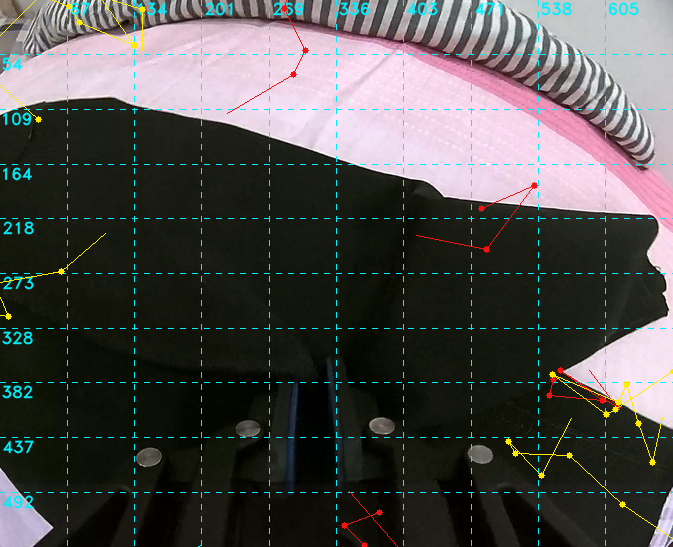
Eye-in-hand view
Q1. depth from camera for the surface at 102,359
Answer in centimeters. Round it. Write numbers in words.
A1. Twelve centimetres.

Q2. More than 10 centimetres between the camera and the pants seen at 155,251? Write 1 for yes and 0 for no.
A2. 1

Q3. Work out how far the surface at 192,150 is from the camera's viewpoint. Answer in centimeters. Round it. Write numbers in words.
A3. Fifteen centimetres.

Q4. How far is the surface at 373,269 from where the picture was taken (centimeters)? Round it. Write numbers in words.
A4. Fourteen centimetres.

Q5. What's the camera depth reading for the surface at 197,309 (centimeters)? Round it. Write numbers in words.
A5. Twelve centimetres.

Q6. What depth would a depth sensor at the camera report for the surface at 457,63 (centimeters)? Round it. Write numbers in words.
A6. Twenty-seven centimetres.

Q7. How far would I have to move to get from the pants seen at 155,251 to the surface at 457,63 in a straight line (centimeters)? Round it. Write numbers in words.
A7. Thirty-three centimetres.

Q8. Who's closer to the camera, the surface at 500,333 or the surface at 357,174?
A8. The surface at 500,333.

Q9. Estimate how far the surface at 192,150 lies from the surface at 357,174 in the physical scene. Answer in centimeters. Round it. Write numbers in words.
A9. Nine centimetres.

